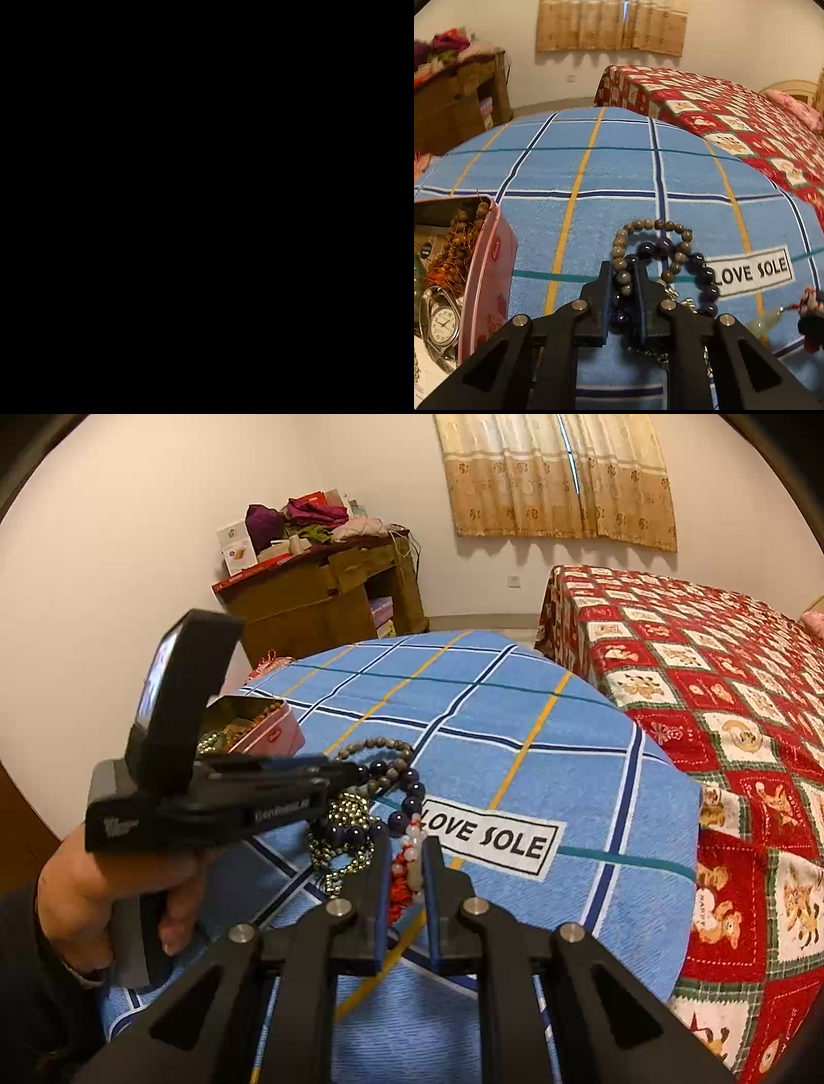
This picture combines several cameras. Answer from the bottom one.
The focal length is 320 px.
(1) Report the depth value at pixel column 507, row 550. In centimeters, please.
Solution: approx. 160.9 centimeters
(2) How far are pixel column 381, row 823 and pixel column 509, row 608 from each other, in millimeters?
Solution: approx. 2181 millimeters
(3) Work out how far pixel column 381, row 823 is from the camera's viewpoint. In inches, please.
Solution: approx. 7.7 inches
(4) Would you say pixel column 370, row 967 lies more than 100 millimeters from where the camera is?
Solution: nope
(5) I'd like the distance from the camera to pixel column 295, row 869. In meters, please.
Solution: approx. 0.189 meters
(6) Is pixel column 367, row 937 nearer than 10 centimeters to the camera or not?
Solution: yep
